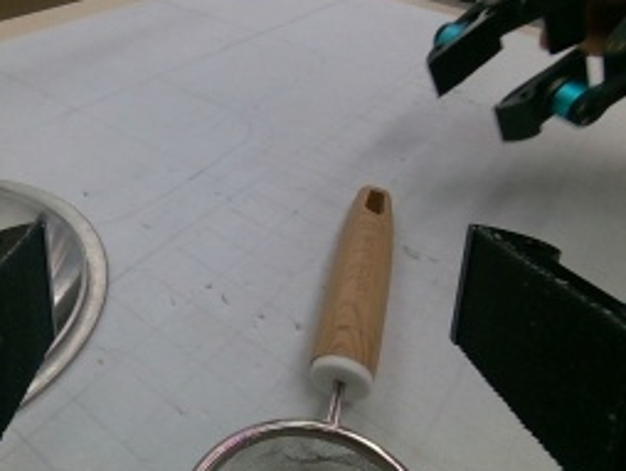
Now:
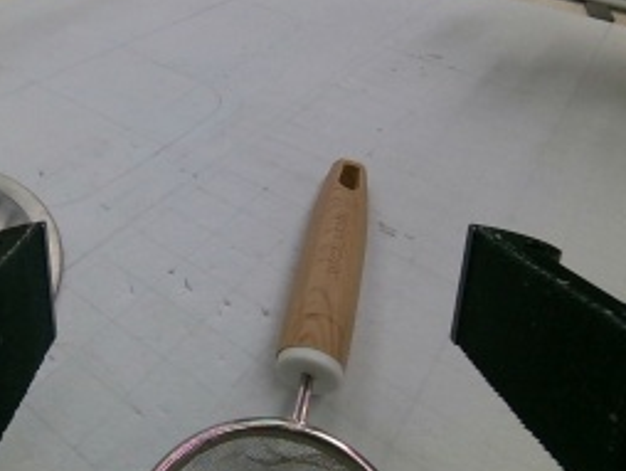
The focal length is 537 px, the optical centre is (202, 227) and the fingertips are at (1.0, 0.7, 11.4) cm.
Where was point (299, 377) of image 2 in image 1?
[332, 383]
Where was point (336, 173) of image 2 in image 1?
[362, 199]
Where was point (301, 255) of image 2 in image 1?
[331, 273]
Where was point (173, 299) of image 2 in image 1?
[212, 311]
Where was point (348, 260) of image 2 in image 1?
[375, 278]
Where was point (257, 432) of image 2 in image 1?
[293, 432]
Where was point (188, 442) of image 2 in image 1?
[230, 439]
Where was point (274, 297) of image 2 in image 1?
[306, 312]
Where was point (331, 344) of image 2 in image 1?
[361, 353]
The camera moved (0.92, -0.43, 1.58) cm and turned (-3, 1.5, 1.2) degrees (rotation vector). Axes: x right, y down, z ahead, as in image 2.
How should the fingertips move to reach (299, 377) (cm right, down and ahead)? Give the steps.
Same point in image 1: (332, 383)
Lens distortion: small
With the camera's turn undone = (332, 383) rotated by (3, -1.5, -1.2) degrees = (318, 350)
Shift in y = 350 - 377 = -27 px
Pixels from centre = 350 - 227 = 123 px
Depth = (focal length * move down - pixels from centre * move ahead) / shift = (537 * (-0.43) - 123 * 1.58) / (-27) = (-230.91 - 194.34) / (-27) = -425.25 / (-27) = 15.8 cm
Right of the camera = (x - centre x) * depth / focal length = (299 - 202) * 15.8 / 537 = 2.9 cm
Down from the camera = (y - centre y) * depth / focal length = (377 - 227) * 15.8 / 537 = 4.4 cm
From the fingertips = (right, down, depth) - fingertips = (2.9, 4.4, 15.8) - (1.0, 0.7, 11.4) = (1.9, 3.7, 4.4) cm
If I closed now, would that point be between the fingertips? no
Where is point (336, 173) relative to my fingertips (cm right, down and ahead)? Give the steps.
Same point in image 1: (362, 199)
Lens distortion: small
With the camera's turn undone = (362, 199) rotated by (3, -1.5, -1.2) degrees = (347, 168)
Shift in x = 347 - 336 = 11 px
Pixels from centre = 347 - 202 = 145 px
Depth = (focal length * move right - pixels from centre * move ahead) / shift = (537 * 0.92 - 145 * 1.58) / 11 = (494.04 - 229.1) / 11 = 264.94 / 11 = 24.1 cm
Right of the camera = (x - centre x) * depth / focal length = (336 - 202) * 24.1 / 537 = 6.0 cm
Down from the camera = (y - centre y) * depth / focal length = (173 - 227) * 24.1 / 537 = -2.4 cm
From the fingertips = (right, down, depth) - fingertips = (6.0, -2.4, 24.1) - (1.0, 0.7, 11.4) = (5.0, -3.1, 12.7) cm
If I closed now, would that point be between the fingertips? no
